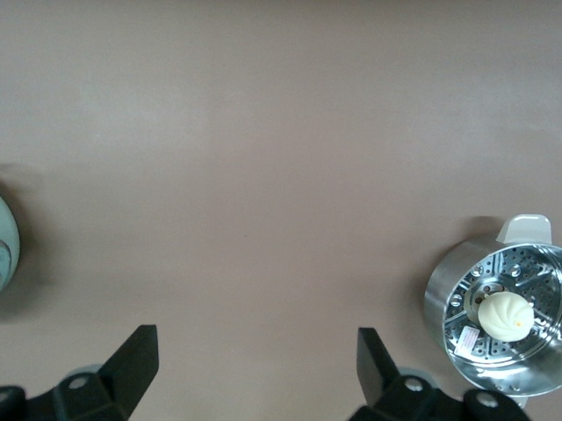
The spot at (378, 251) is 0 centimetres above the table.
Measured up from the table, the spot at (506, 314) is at 4 centimetres.
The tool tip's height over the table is 40 centimetres.
